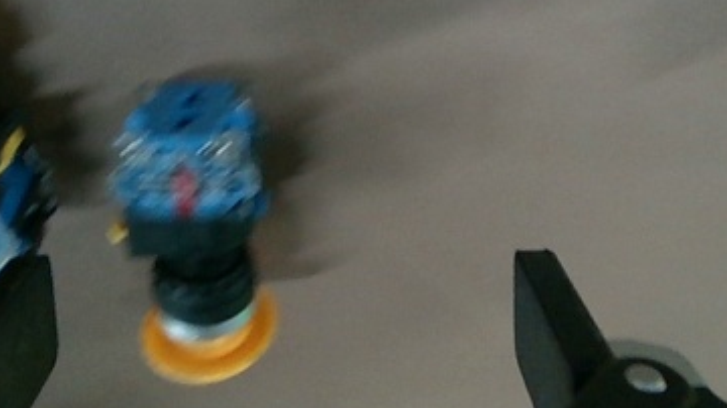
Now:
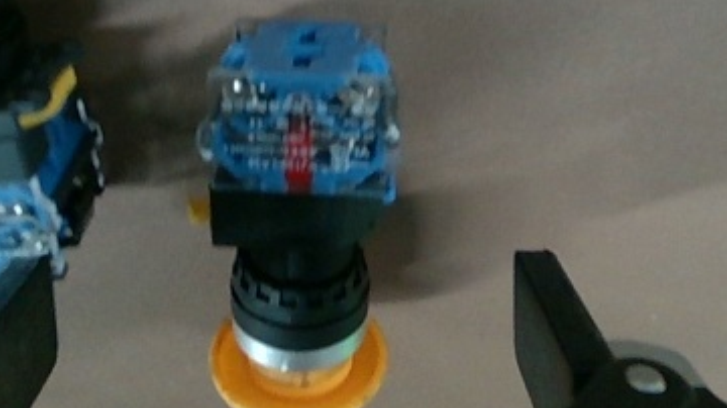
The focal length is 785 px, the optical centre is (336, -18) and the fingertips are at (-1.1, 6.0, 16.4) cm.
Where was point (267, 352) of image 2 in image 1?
[182, 327]
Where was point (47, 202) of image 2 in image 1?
[8, 230]
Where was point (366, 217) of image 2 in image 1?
[242, 229]
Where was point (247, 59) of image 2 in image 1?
[144, 123]
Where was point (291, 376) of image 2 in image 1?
[201, 343]
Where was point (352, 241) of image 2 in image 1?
[235, 245]
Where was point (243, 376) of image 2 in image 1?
[165, 347]
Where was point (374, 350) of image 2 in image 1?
[265, 318]
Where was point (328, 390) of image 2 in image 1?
[230, 350]
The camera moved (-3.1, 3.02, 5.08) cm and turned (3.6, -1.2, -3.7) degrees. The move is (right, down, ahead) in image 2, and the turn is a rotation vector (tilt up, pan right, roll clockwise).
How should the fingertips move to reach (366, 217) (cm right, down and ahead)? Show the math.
Same point in image 1: (242, 229)
Lens distortion: small
Without the rotation = (242, 229) rotated by (-3.6, 1.2, 3.7) degrees = (239, 277)
Disparity in x = 239 − 366 = -127 px
Pixels from centre = 239 − 336 = -97 px
Depth = (focal length × move right − pixels from centre × move ahead) ÷ disparity = (785 × (-3.1) − (-97) × 5.08) ÷ (-127) = (-2433.5 − (-492.76)) ÷ (-127) = -1940.74 ÷ (-127) = 15.3 cm
Right of the camera = (x − centre x) × depth ÷ focal length = (366 − 336) × 15.3 ÷ 785 = 0.6 cm
Down from the camera = (y − centre y) × depth ÷ focal length = (217 − (-18)) × 15.3 ÷ 785 = 4.6 cm
Offset = (right, down, depth) − fingertips = (0.6, 4.6, 15.3) − (-1.1, 6.0, 16.4) = (1.7, -1.4, -1.1) cm
Would the fingertips close on that exact spot? maybe
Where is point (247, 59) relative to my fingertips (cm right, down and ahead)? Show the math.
Same point in image 1: (144, 123)
Lens distortion: small
Without the rotation = (144, 123) rotated by (-3.6, 1.2, 3.7) degrees = (149, 161)
Disparity in y = 161 − 59 = 102 px
Pixels from centre = 161 − (-18) = 179 px
Depth = (focal length × move down − pixels from centre × move ahead) ÷ disparity = (785 × 3.02 − 179 × 5.08) ÷ 102 = (2370.7 − 909.32) ÷ 102 = 1461.38 ÷ 102 = 14.3 cm
Right of the camera = (x − centre x) × depth ÷ focal length = (247 − 336) × 14.3 ÷ 785 = -1.6 cm
Down from the camera = (y − centre y) × depth ÷ focal length = (59 − (-18)) × 14.3 ÷ 785 = 1.4 cm
Offset = (right, down, depth) − fingertips = (-1.6, 1.4, 14.3) − (-1.1, 6.0, 16.4) = (-0.5, -4.6, -2.1) cm
Would the fingertips close on that exact spot? no
